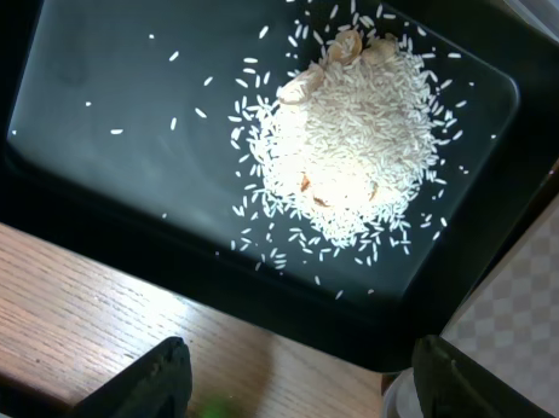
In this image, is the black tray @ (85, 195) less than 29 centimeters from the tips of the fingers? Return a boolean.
True
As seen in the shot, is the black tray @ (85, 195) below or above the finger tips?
Above
